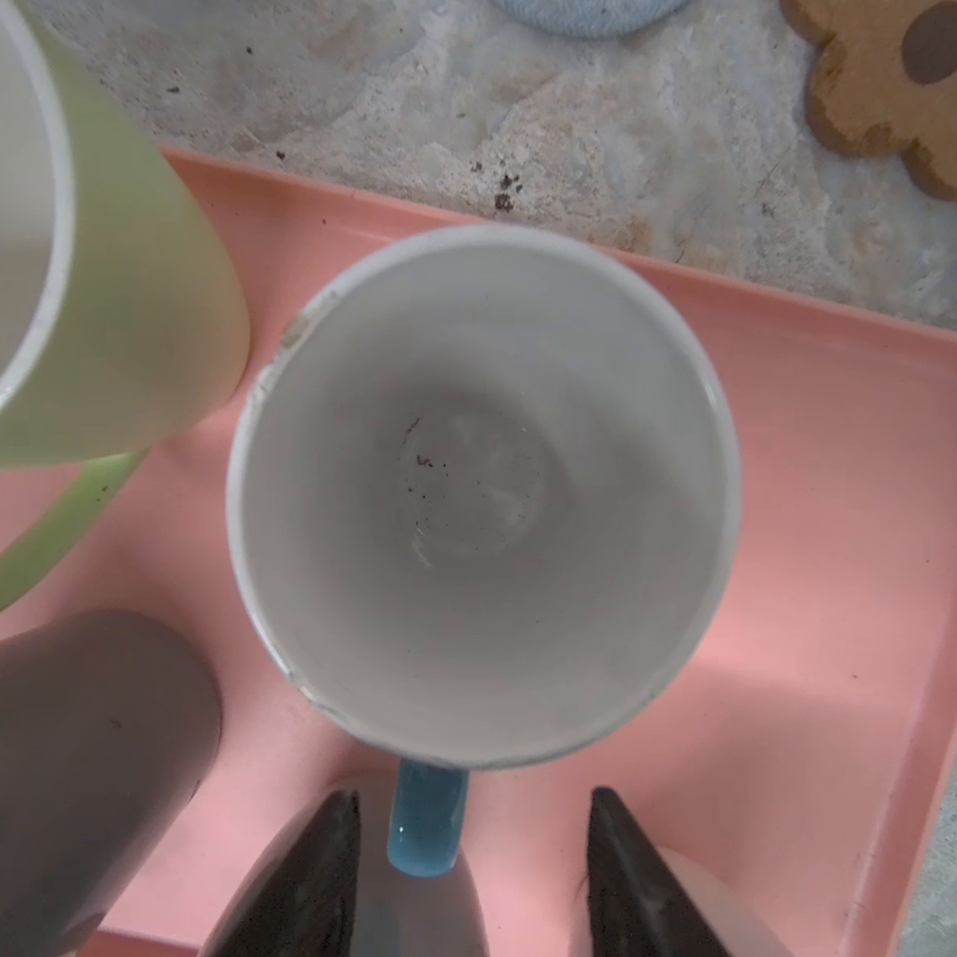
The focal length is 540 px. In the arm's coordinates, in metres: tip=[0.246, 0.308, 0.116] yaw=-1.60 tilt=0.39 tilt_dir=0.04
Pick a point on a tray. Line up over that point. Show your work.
Tray: pixel (778, 769)
Spot straight below the gripper: (457, 772)
Offset right in the picture ≈ 0.118 m
Offset up in the picture ≈ -0.047 m
Picture right, in the arm's axes = (cos(yaw), sin(yaw)) = (cos(-1.60), sin(-1.60)) = (-0.029, -1.000)
Picture up, in the arm's axes = (-sin(yaw), cos(yaw)) = (1.000, -0.029)
Move = offset right · picture right + offset up · picture up = 0.118 · (-0.029, -1.000) + (-0.047) · (1.000, -0.029) = (-0.050, -0.117) m
Goal = tip + move = (0.246, 0.308) + (-0.050, -0.117) = (0.196, 0.191) m
Distance to move = √((-0.050)² + (-0.117)²) = 0.127 m
Already lined up (within 0.02 m)? 0.127 ≥ 0.02, so no
